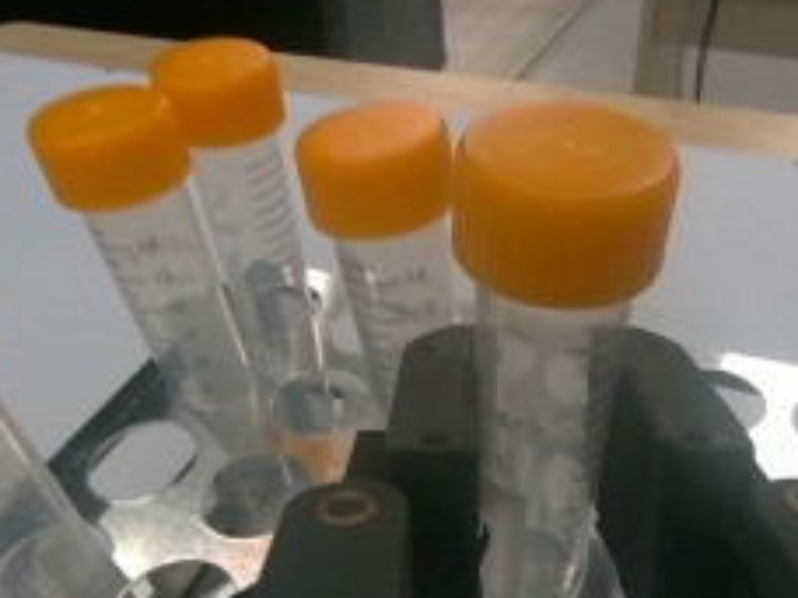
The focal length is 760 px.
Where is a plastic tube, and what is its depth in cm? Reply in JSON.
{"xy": [103, 134], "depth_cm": 10.6}
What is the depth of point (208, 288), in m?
0.131
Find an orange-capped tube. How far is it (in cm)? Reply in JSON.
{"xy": [547, 215], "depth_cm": 6.4}
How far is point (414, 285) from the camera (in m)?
0.108
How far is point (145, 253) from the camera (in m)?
0.119
